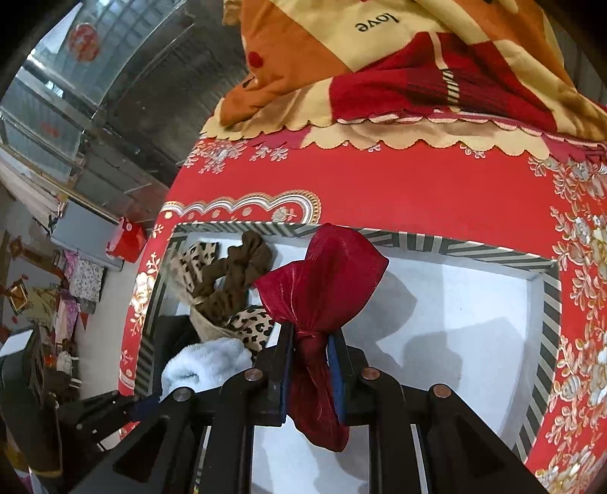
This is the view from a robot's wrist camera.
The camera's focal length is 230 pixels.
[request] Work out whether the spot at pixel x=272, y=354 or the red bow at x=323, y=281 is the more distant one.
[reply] the red bow at x=323, y=281
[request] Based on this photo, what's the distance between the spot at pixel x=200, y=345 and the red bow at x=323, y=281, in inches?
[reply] approximately 3.9 in
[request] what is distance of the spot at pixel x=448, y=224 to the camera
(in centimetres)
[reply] approximately 14.9 cm
